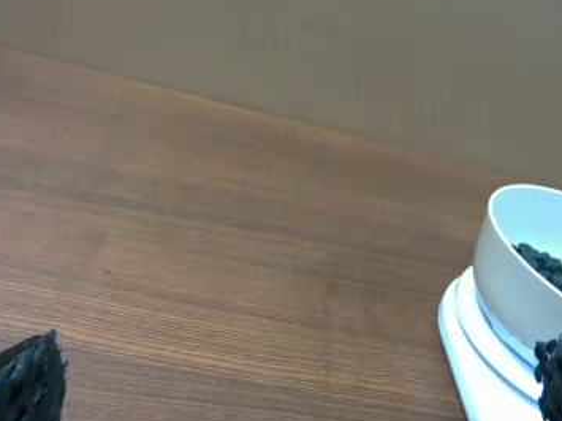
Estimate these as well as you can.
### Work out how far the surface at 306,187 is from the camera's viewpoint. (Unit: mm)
496 mm

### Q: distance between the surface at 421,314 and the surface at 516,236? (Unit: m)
0.094 m

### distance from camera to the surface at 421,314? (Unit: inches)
15.2 in

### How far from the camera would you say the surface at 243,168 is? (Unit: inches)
19.6 in

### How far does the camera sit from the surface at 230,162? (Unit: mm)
499 mm

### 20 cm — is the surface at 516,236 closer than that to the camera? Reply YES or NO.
NO

